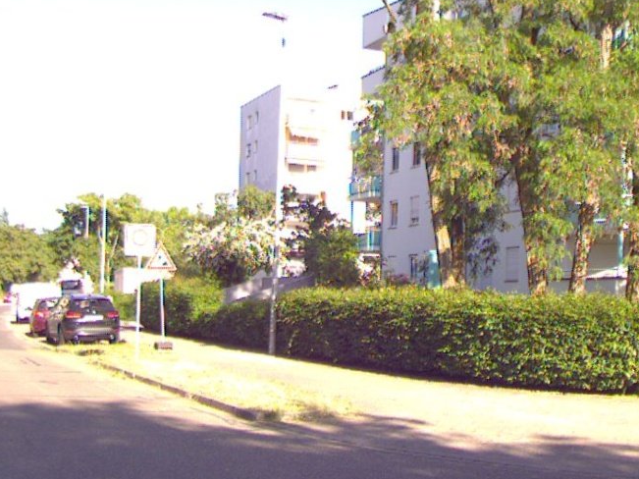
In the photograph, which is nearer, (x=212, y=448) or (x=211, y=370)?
(x=212, y=448)

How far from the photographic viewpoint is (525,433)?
1139cm

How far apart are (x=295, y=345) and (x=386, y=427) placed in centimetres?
1326

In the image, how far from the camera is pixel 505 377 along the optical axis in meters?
17.1

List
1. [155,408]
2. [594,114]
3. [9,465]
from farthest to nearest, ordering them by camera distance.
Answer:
[594,114]
[155,408]
[9,465]

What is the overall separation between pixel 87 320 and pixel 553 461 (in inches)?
856

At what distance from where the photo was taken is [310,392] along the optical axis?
48.1ft

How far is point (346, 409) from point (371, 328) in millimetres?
6848

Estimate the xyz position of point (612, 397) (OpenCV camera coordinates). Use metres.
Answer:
(4.54, 2.34, 14.75)

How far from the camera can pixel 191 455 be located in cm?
922

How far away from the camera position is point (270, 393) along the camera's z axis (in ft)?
46.6

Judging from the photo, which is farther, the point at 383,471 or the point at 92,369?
the point at 92,369

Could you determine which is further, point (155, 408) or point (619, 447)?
point (155, 408)

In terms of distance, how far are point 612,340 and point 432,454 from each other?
21.9 feet

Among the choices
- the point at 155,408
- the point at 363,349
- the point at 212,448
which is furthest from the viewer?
the point at 363,349

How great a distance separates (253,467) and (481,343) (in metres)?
8.92

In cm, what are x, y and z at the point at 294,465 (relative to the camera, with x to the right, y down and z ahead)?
(-22, 201, 884)

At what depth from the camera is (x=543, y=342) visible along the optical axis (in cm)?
1646

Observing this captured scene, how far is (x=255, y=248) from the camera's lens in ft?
171

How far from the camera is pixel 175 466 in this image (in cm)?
868

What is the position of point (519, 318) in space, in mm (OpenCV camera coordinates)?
(3405, 1296, 16274)

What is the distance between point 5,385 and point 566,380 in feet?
30.6

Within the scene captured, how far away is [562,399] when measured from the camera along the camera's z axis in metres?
14.5
